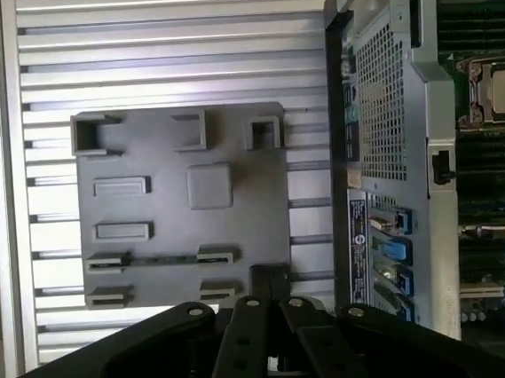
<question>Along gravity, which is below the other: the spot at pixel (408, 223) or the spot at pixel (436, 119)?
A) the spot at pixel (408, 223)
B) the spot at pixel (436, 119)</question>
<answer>A</answer>
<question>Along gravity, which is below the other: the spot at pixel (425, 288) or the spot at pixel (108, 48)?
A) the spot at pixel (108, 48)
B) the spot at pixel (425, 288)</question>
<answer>A</answer>
